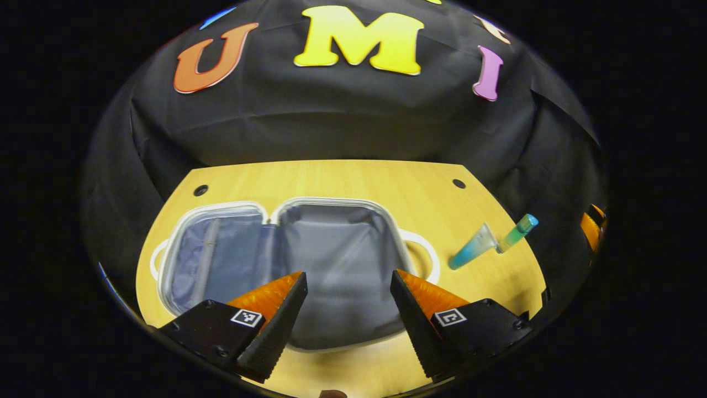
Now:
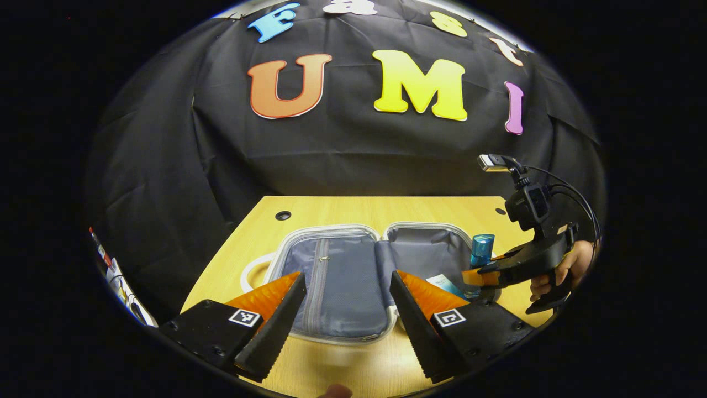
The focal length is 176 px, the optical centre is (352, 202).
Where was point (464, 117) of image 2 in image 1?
[415, 71]
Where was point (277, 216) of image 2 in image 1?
[195, 192]
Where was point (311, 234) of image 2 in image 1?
[206, 213]
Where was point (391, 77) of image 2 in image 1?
[319, 30]
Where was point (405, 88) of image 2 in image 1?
[336, 40]
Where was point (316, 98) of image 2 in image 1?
[233, 64]
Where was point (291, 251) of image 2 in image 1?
[186, 234]
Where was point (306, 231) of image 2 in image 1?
[202, 211]
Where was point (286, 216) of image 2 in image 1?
[203, 191]
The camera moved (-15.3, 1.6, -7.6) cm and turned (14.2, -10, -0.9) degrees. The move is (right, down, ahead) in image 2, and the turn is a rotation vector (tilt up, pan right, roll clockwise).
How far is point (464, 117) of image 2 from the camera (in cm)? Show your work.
In image 1: (415, 71)
Lens distortion: too large to triangulate
Depth by eye ≈ 48.3 cm
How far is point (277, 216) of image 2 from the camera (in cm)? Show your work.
In image 1: (195, 192)
Lens distortion: too large to triangulate
Depth by eye ≈ 53.0 cm
